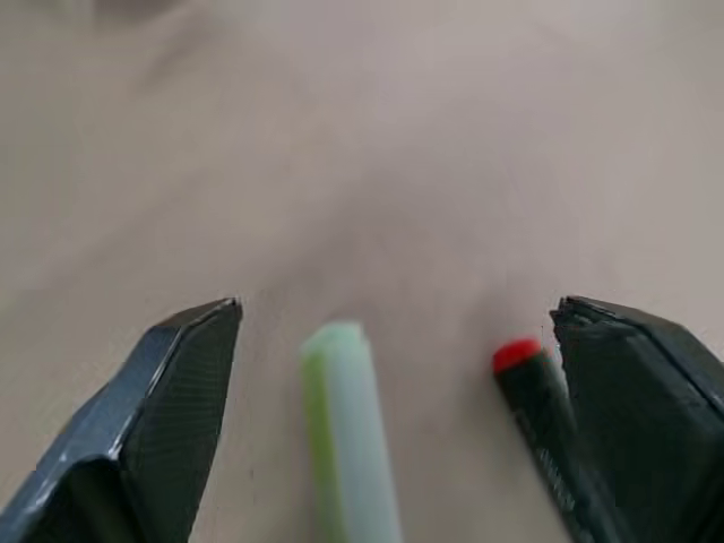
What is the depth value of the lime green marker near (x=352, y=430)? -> approximately 126 mm
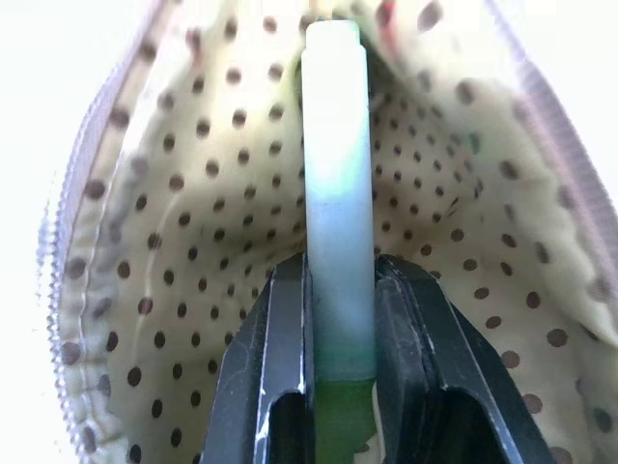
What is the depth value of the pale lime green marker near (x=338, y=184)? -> approximately 81 mm
